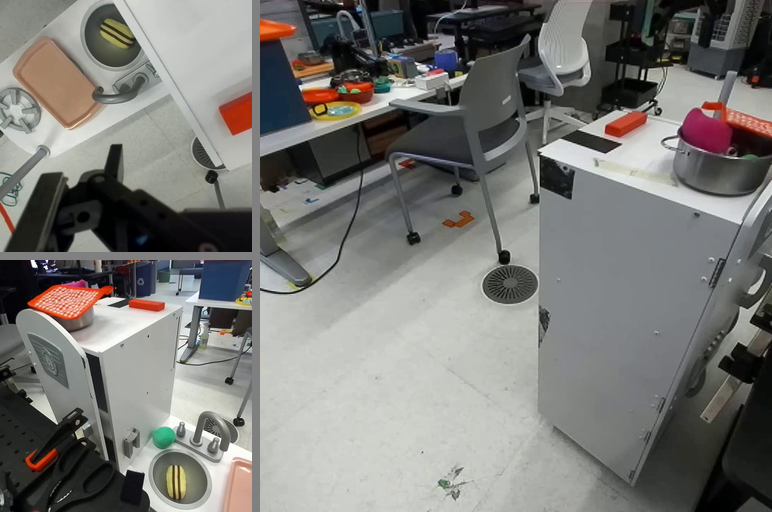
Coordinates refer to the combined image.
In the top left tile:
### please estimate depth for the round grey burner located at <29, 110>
74.2 cm

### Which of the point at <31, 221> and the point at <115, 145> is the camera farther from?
the point at <115, 145>

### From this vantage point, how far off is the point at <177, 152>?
121.4 cm

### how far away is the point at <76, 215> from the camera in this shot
11.4 cm

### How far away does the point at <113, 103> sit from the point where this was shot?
51.3 cm

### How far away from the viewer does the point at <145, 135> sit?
121.2 cm

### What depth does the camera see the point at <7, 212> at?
163.2 cm

